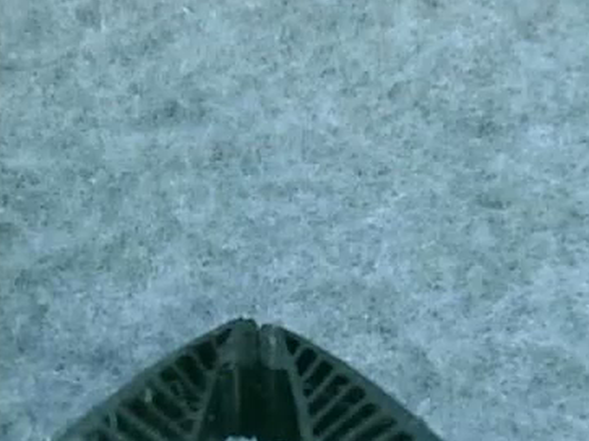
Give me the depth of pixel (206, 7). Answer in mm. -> 181 millimeters
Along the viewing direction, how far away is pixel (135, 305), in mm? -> 161 millimeters
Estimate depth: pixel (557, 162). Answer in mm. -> 156 millimeters
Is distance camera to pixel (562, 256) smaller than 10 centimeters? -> no
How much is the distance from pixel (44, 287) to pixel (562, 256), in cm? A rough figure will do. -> 11 centimeters
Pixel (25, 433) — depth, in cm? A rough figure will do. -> 16 centimeters
